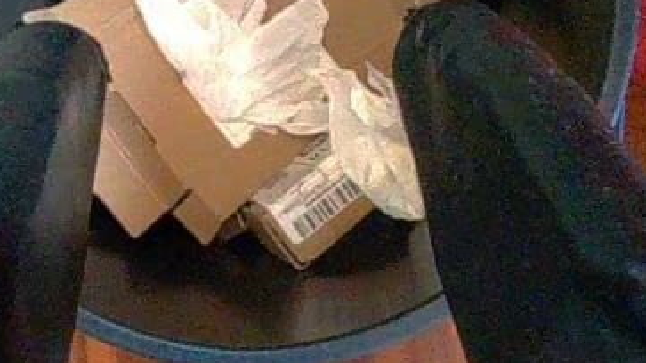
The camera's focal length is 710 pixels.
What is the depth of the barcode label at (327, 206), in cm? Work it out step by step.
Real span ≈ 3.9 cm
Edge pixels: (294, 233), (354, 185)
Apparent span = √((354 - 294)² + (233 - 185)²) = 77 px
Depth = focal length · real span / apparent span = 710 · 3.9 / 77 = 36.0 cm
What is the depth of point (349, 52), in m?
0.38
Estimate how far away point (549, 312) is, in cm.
6.3
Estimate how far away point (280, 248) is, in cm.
36.7
